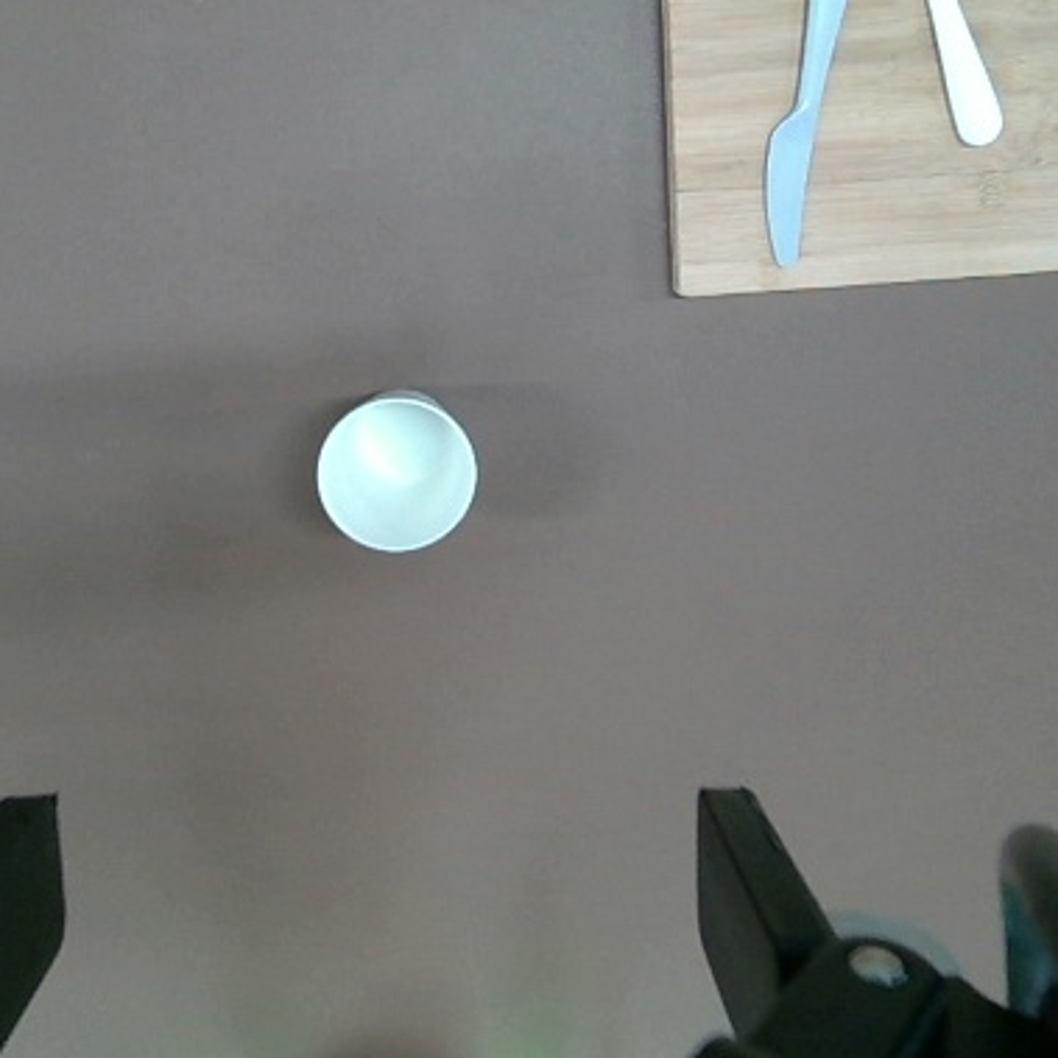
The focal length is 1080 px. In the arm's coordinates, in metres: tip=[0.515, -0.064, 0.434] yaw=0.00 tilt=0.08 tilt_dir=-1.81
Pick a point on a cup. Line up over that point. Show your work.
Cup: at (397, 464)
Where the gripper would land: (436, 372)
Offset right in the picture ~ -0.022 m
Offset up in the picture ~ -0.049 m
Picture right, in the arm's axes = (cos(yaw), sin(yaw)) = (cos(0.00), sin(0.00)) = (1.000, 0.000)
Picture up, in the arm's axes = (-sin(yaw), cos(yaw)) = (0.000, 1.000)
Move = offset right * picture right + offset up * picture up = -0.022 * (1.000, 0.000) + (-0.049) * (0.000, 1.000) = (-0.022, -0.049) m
New position = tip + move = (0.515, -0.064) + (-0.022, -0.049) = (0.493, -0.113) m
Length of the move = sqrt((-0.022)**2 + (-0.049)**2) = 0.054 m
Lined up before moving (within 0.02 m)? 0.054 >= 0.02, so no
